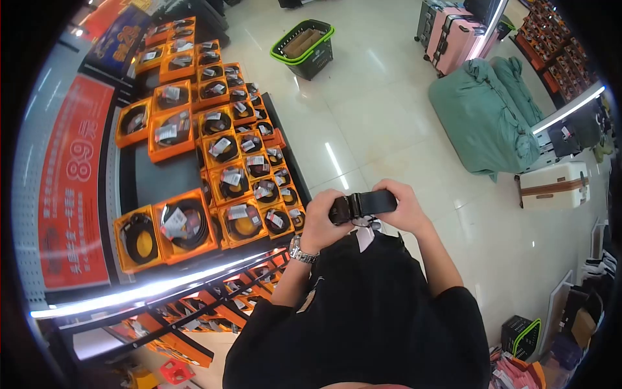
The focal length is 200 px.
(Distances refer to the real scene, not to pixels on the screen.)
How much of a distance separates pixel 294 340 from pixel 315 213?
453mm

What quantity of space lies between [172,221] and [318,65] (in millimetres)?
1746

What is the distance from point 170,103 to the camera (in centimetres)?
49.3

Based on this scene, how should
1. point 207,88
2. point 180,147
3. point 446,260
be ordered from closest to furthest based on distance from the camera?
point 446,260 → point 180,147 → point 207,88

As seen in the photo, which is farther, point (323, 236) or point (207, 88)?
point (207, 88)

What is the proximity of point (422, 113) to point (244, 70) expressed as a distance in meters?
2.06

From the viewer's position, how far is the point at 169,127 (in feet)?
1.47

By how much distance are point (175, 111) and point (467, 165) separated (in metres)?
1.79

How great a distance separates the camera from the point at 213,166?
2.302 feet

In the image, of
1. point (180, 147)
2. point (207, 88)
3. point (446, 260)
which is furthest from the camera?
point (207, 88)

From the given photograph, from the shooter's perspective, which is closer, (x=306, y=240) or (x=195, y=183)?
(x=306, y=240)

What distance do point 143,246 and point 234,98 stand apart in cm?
107.3

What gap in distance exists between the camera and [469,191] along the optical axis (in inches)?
50.49

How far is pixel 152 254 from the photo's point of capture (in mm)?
353

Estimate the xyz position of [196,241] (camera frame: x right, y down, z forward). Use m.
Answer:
(-0.305, 0.096, 0.426)

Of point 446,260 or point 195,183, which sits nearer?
point 446,260

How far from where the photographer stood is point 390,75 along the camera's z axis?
1479 mm

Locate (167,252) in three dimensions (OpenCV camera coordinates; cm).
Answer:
(-37.2, 12.1, 37.6)

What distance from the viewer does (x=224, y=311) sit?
2.087 feet

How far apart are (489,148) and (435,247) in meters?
1.26

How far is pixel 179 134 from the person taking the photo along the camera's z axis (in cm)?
47.6

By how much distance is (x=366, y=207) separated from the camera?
320 mm

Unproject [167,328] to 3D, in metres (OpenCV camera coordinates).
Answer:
(-0.422, 0.350, 0.350)
